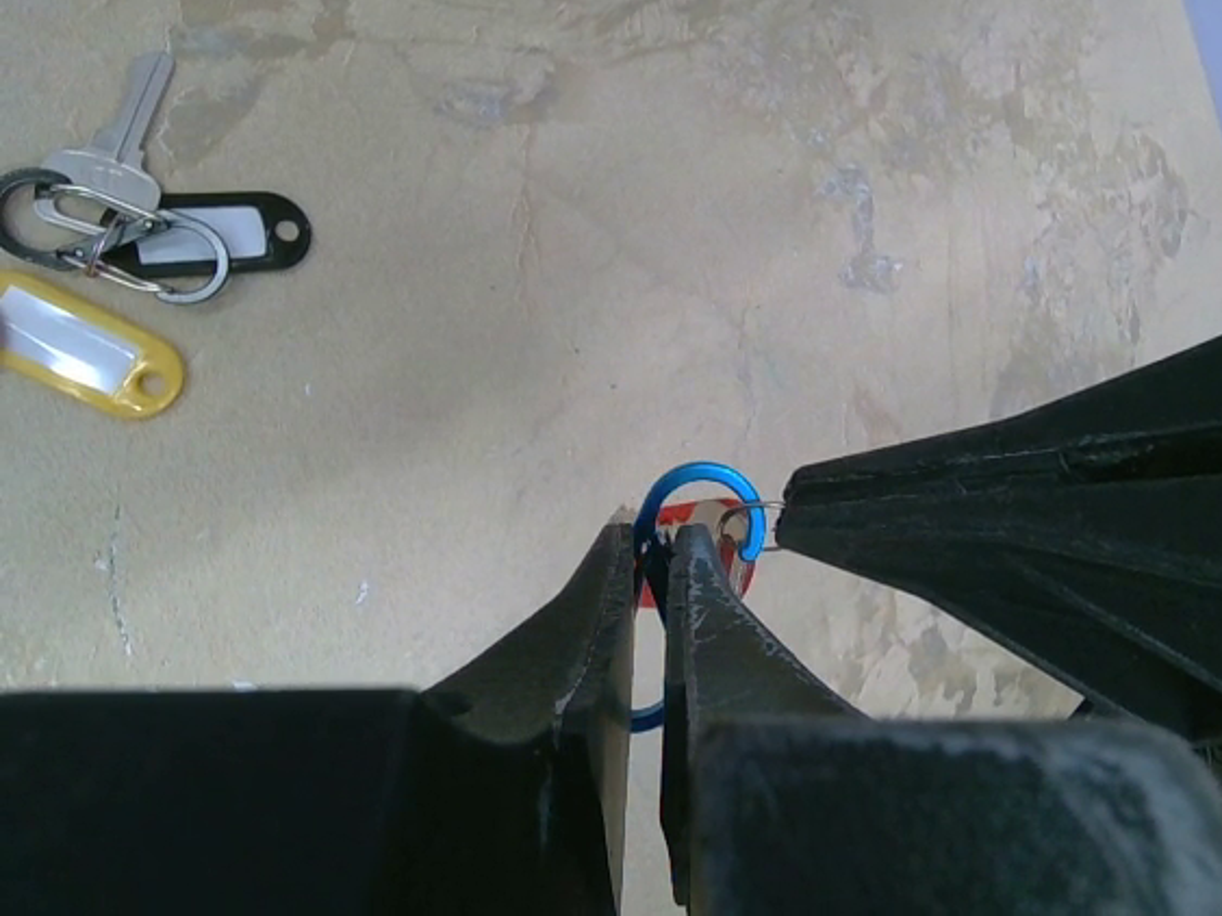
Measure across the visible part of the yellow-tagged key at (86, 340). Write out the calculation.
Actual size ≈ 2.1 cm
Edge pixels: (64, 391), (100, 309)
Apparent size = √((100 - 64)² + (391 - 309)²) = 90 px
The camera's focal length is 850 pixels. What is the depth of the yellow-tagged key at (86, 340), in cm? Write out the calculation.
Depth = focal length · actual size / apparent size = 850 · 2.1 / 90 = 19.8 cm
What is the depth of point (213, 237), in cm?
21.3
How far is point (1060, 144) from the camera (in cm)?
44.8
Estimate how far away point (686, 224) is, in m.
0.31
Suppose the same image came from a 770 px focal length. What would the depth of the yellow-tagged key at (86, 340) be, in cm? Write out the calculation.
Depth = focal length · actual size / apparent size = 770 · 2.1 / 90 = 18.0 cm
